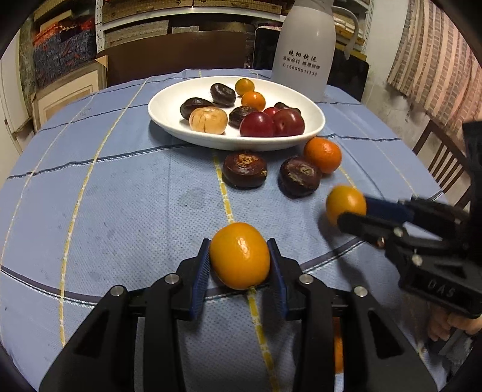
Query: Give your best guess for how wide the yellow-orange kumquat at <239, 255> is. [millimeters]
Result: Maybe 35 millimeters.
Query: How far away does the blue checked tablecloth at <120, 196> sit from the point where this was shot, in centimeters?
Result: Somewhere near 15.3 centimeters.
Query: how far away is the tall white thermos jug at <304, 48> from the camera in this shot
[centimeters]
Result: It's about 27.3 centimeters away.
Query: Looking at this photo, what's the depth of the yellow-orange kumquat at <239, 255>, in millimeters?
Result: Approximately 96 millimeters.
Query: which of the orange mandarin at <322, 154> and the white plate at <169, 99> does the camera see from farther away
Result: I'd go with the white plate.
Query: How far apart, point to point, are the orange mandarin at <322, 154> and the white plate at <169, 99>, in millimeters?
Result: It's about 241 millimeters.
